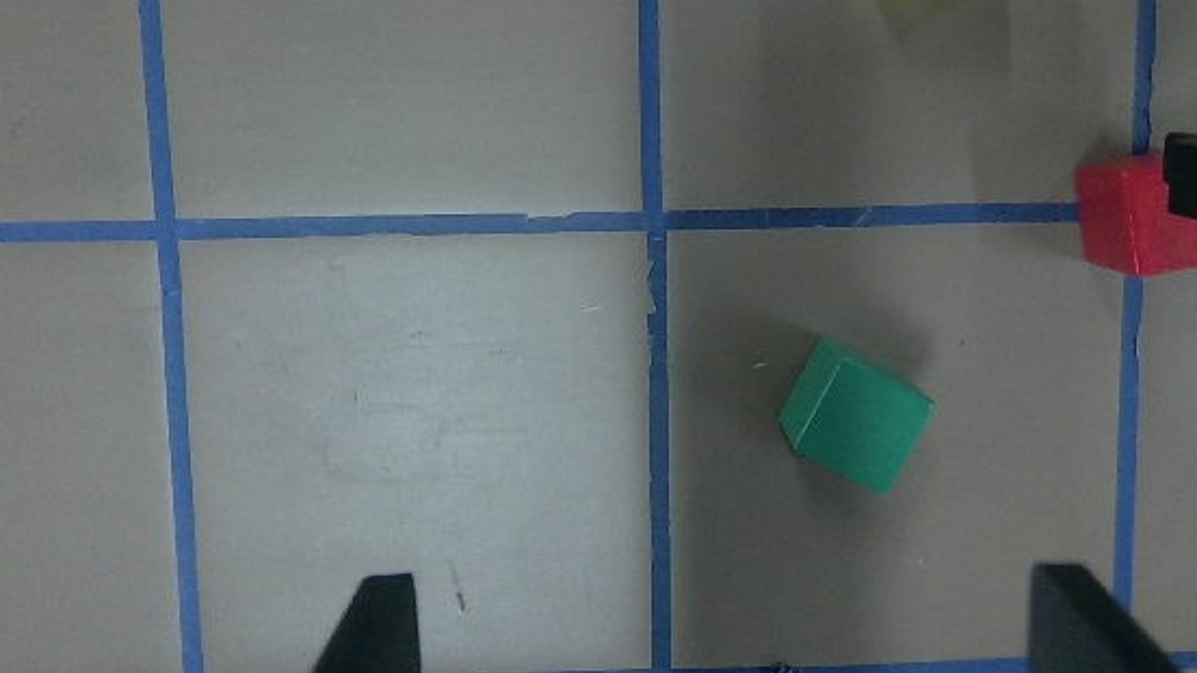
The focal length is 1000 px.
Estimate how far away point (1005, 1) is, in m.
0.488
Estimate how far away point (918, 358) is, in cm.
50.5
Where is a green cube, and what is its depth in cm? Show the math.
Location: (856, 420)
Opposite edges: (794, 385), (912, 448)
Size in the image = sqrt((912 - 794)^2 + (448 - 385)^2) = 134 px
Physical size: about 6.2 cm
Distance from the camera = focal length * physical size / size in the image = 1000 * 6.2 / 134 = 46.3 cm
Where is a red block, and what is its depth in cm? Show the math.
Location: (1135, 236)
Opposite edges: (1144, 157), (1164, 272)
Size in the image = sqrt((1164 - 1144)^2 + (272 - 157)^2) = 117 px
Physical size: about 5.3 cm
Distance from the camera = focal length * physical size / size in the image = 1000 * 5.3 / 117 = 45.3 cm
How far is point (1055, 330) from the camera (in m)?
0.505
